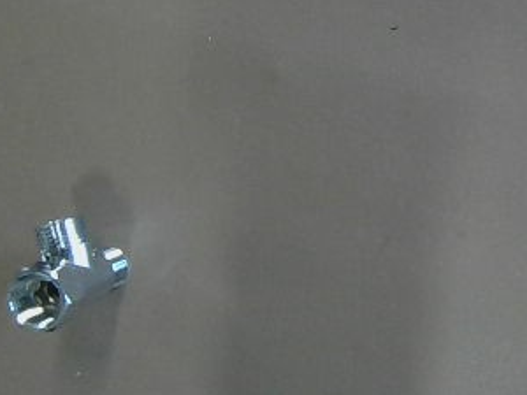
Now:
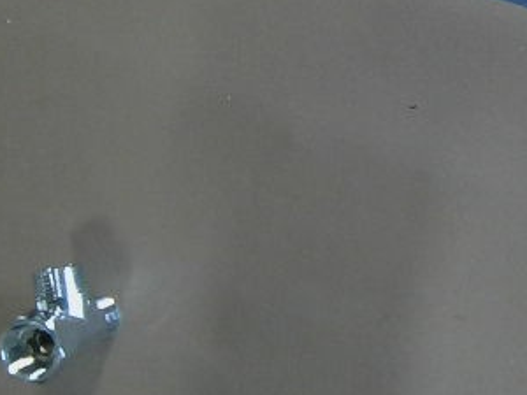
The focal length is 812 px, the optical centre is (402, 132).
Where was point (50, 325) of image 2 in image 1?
[54, 275]
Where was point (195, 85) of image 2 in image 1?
[176, 29]
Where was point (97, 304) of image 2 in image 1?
[104, 254]
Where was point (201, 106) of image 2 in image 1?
[184, 49]
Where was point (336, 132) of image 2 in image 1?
[320, 61]
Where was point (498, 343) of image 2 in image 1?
[502, 256]
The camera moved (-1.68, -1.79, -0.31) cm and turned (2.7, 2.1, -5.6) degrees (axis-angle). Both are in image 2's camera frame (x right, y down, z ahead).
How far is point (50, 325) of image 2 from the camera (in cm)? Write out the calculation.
Match in image 1: (54, 275)
Lens distortion: small
With the camera's turn undone = (54, 275) rotated by (-2.7, -2.1, 5.6) degrees = (0, 280)
Parallax in x = 0 − 50 = -50 px
Pixels from centre = 0 − 402 = -402 px
Depth = (focal length × move right − pixels from centre × move ahead) ÷ parallax = (812 × (-1.68) − (-402) × (-0.31)) ÷ (-50) = (-1364.16 − 124.62) ÷ (-50) = -1488.78 ÷ (-50) = 29.8 cm
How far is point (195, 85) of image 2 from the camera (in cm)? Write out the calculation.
Match in image 1: (176, 29)
Lens distortion: small
With the camera's turn undone = (176, 29) rotated by (-2.7, -2.1, 5.6) degrees = (154, 44)
Parallax in x = 154 − 195 = -41 px
Pixels from centre = 154 − 402 = -248 px
Depth = (focal length × move right − pixels from centre × move ahead) ÷ parallax = (812 × (-1.68) − (-248) × (-0.31)) ÷ (-41) = (-1364.16 − 76.88) ÷ (-41) = -1441.04 ÷ (-41) = 35.1 cm
